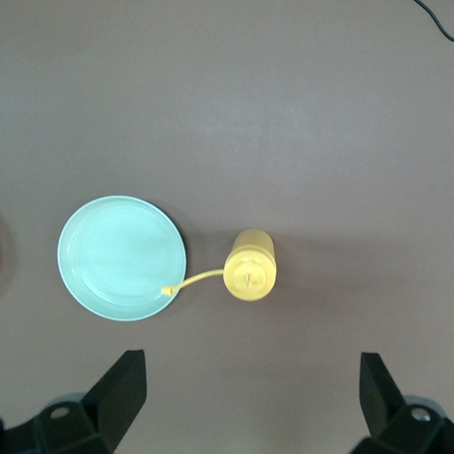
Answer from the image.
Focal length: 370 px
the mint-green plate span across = 19.6 centimeters
